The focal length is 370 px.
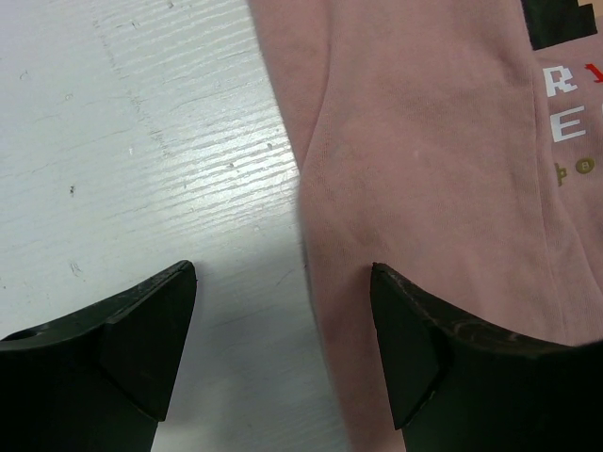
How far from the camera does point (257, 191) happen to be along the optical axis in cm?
16.1

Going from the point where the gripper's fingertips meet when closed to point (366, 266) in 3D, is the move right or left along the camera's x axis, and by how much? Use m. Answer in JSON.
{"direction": "right", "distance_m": 0.036}

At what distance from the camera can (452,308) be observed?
3.73 inches

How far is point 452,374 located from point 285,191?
0.107 m

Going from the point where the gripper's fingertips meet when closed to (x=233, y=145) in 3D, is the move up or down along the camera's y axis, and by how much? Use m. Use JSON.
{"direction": "up", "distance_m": 0.053}

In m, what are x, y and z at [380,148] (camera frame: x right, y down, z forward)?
(0.036, -0.034, 0.156)

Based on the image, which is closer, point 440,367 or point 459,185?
point 440,367

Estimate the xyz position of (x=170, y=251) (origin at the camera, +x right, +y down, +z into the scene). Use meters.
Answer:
(-0.053, 0.010, 0.159)

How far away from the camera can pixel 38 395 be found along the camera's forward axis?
0.061 m

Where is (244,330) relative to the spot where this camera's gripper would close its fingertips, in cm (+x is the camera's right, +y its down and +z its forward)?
(-1.6, 2.7, 1.2)

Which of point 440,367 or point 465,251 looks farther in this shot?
point 465,251

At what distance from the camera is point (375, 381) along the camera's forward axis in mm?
161

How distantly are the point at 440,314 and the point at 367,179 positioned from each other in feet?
0.253

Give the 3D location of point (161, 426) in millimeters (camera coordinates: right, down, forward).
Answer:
(-58, 86, 160)

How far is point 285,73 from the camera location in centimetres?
15.4

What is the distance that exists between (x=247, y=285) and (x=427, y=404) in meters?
0.094

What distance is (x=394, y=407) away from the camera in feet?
0.371

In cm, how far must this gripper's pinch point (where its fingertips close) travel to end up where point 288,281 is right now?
1.4

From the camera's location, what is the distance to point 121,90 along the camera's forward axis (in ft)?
0.513

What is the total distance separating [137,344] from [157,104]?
105 millimetres

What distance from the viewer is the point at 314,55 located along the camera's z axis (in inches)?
5.97

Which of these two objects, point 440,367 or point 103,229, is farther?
point 103,229

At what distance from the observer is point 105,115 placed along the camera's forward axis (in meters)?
0.156

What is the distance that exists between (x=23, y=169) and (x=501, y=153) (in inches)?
8.10

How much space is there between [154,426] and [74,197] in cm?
10.1
